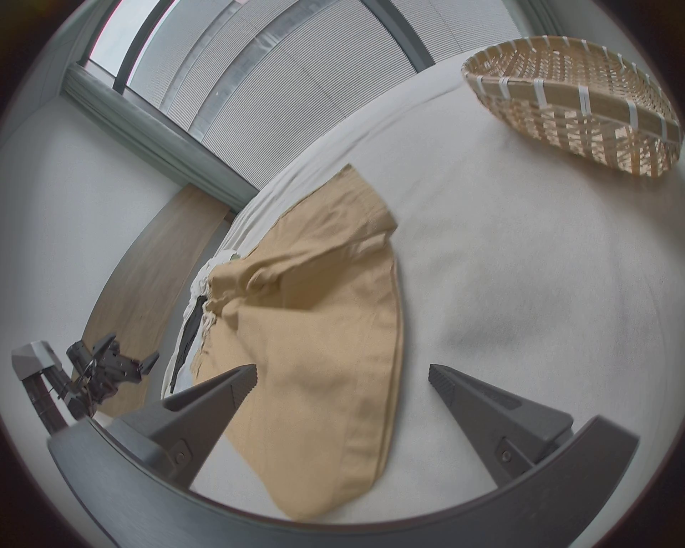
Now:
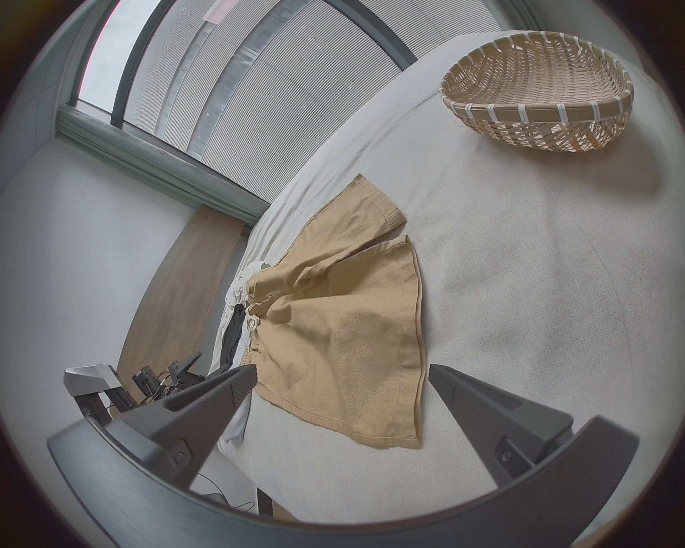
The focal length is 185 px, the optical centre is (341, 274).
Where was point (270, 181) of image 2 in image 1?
[266, 168]
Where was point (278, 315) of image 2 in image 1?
[228, 320]
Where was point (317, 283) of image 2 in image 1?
[273, 290]
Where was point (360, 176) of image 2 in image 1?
[349, 166]
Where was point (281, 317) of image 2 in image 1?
[231, 323]
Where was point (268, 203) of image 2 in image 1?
[257, 190]
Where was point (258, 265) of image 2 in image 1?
[229, 255]
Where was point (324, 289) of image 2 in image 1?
[280, 298]
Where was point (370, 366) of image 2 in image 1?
[310, 431]
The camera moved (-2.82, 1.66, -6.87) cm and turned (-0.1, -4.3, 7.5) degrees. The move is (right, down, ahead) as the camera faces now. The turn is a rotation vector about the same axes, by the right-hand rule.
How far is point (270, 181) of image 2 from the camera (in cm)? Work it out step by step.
In image 1: (266, 168)
Lens distortion: too large to triangulate
Depth ≈ 120.3 cm
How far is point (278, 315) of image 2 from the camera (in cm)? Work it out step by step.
In image 1: (228, 320)
Lens distortion: too large to triangulate
Depth ≈ 35.4 cm
